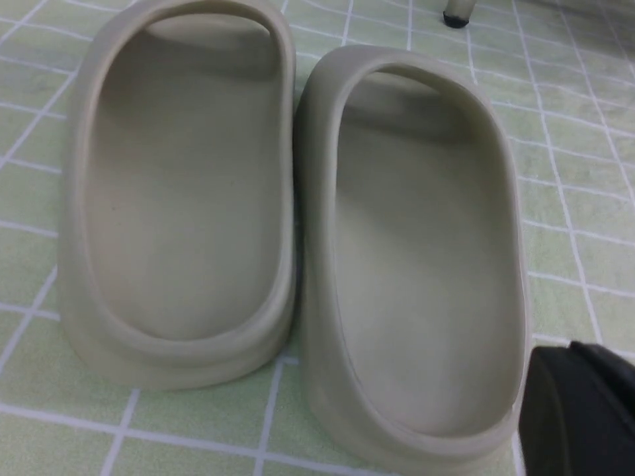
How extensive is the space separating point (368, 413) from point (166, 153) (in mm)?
157

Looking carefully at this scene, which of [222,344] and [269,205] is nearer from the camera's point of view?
[222,344]

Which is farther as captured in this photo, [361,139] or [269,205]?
[361,139]

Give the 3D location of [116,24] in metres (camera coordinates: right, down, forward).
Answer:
(-0.086, -0.091, 0.261)

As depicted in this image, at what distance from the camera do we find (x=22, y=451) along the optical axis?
195mm

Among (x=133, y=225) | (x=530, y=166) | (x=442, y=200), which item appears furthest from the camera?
(x=530, y=166)

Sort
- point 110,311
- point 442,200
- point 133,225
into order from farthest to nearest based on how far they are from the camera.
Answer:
point 442,200 > point 133,225 > point 110,311

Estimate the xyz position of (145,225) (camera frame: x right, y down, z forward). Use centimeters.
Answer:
(-7.0, -0.5, 24.6)

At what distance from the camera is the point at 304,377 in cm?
22.3

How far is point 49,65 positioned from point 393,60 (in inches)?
8.11

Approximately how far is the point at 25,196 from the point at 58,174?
0.02m

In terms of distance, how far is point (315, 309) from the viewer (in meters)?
0.22

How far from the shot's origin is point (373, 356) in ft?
0.73

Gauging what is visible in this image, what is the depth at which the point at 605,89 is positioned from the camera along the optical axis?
1.494ft

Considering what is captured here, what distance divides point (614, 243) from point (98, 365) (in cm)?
26.8

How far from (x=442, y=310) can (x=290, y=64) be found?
0.417 ft

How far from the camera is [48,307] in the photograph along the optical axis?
0.23m

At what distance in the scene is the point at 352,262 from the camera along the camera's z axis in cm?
25.0

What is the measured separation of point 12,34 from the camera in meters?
0.36

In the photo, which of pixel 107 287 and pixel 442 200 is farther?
pixel 442 200

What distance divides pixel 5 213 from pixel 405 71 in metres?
0.18

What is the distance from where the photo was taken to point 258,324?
0.21 meters

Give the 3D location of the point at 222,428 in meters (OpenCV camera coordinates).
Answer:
(-0.033, 0.068, 0.212)
